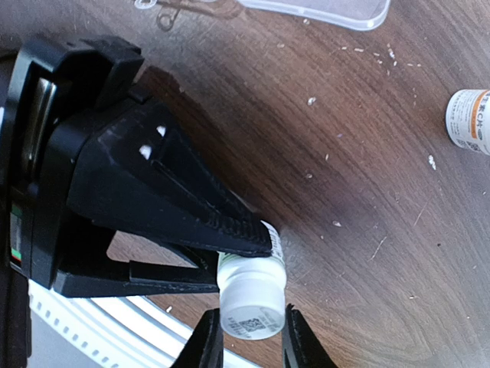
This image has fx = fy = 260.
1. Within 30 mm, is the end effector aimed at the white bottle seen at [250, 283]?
yes
